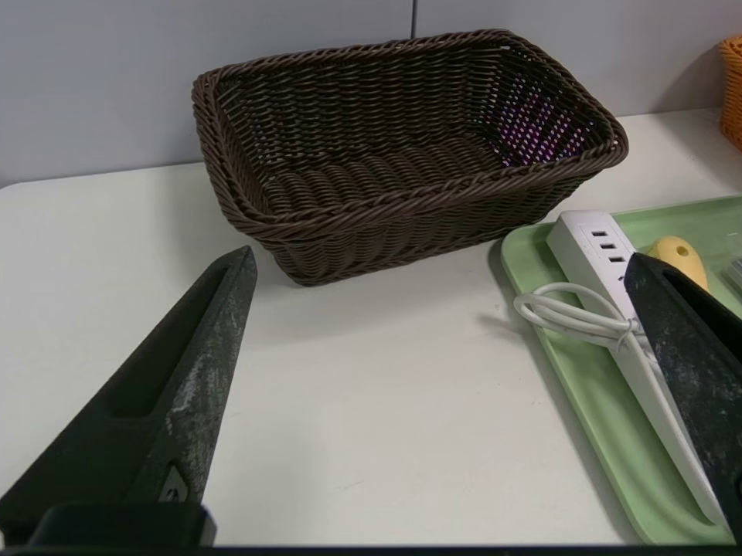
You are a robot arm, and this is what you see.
If the power strip slid sideways at a constant speed, which way, left or right, would get it out of the photo sooner?
right
The power strip would vanish from the frame earliest under a pan in which direction, left or right?
left
